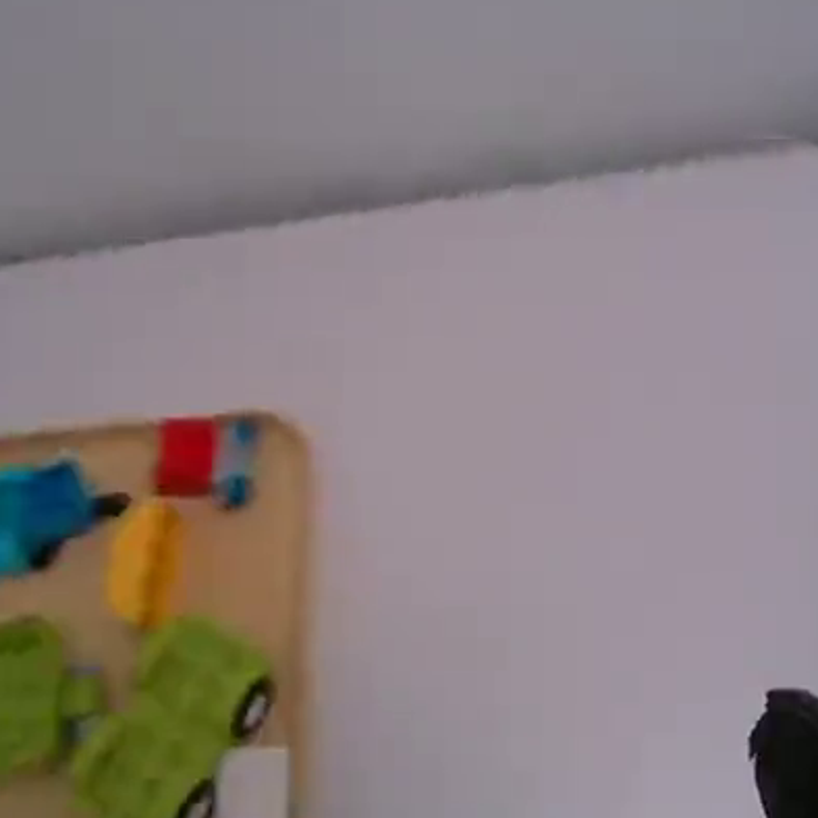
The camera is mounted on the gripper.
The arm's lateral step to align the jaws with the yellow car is 10 cm to the left.
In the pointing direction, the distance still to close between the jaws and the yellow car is 26 cm.
